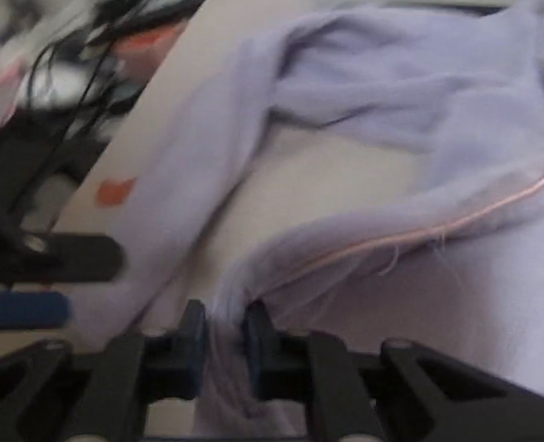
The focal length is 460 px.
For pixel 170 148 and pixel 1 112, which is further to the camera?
pixel 1 112

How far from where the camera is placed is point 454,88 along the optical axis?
28.9cm

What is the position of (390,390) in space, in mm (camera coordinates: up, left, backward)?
(-32, -23, -83)

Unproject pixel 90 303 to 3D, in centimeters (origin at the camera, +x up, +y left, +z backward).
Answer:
(-5.0, 10.8, -26.0)

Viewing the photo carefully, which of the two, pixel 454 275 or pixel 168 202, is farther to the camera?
pixel 168 202

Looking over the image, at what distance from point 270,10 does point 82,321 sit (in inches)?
11.88

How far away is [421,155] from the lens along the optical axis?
295 mm

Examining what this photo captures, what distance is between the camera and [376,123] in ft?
1.020

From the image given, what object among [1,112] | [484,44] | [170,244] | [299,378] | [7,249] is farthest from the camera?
[1,112]

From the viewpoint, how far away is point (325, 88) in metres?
0.313

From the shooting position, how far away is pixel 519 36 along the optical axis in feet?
1.074

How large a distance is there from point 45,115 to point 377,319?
0.512m

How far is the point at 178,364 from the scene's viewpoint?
0.090m

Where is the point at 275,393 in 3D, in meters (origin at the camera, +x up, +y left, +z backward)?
(-0.037, -0.001, -0.095)

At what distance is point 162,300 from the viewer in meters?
0.280

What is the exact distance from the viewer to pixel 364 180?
297 mm

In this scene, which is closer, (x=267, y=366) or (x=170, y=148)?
(x=267, y=366)

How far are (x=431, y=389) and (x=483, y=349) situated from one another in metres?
0.135

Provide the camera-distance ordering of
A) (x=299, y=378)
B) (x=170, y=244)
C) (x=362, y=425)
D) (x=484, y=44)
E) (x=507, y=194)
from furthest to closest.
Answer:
(x=484, y=44), (x=170, y=244), (x=507, y=194), (x=299, y=378), (x=362, y=425)

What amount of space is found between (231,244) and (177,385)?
20.2 centimetres

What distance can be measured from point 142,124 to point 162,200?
9.0 centimetres

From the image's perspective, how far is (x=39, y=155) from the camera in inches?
18.44

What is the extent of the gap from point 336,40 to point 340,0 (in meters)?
0.205
